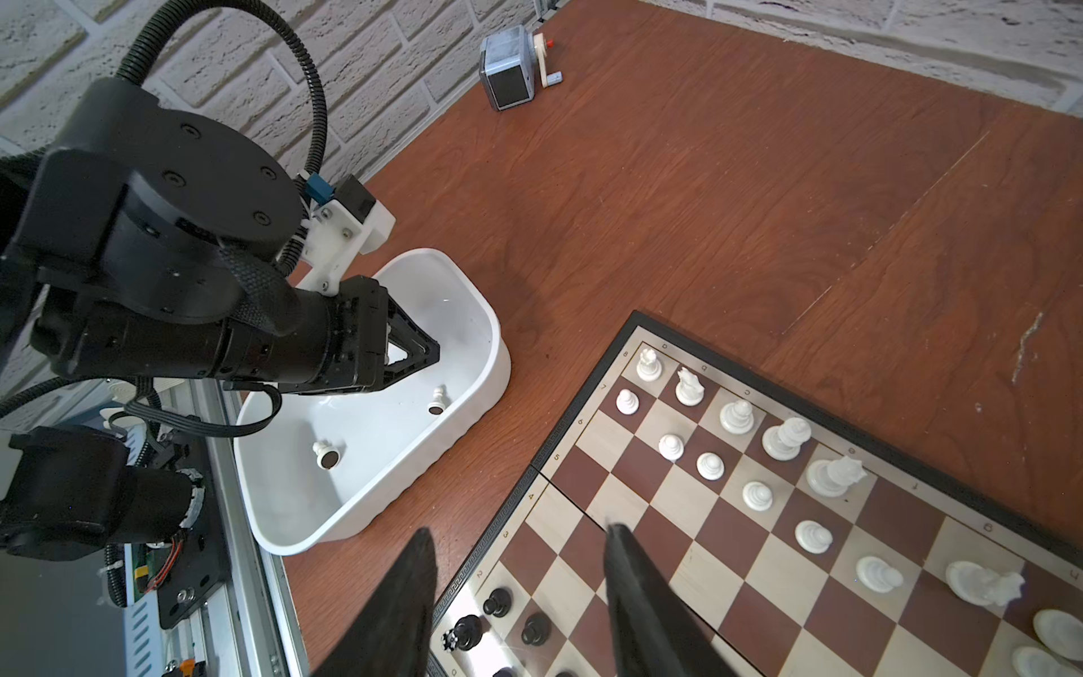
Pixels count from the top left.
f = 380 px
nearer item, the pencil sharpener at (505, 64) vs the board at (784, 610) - The board
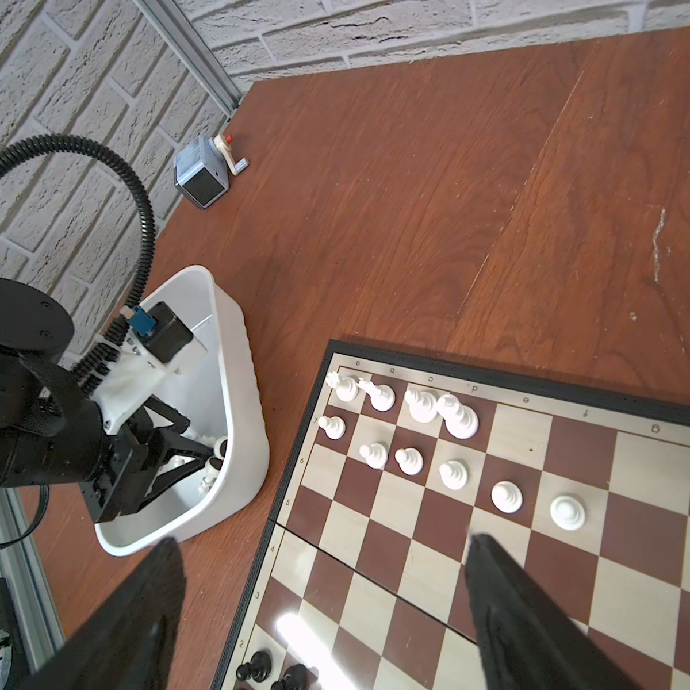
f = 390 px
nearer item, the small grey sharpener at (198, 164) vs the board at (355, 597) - The board
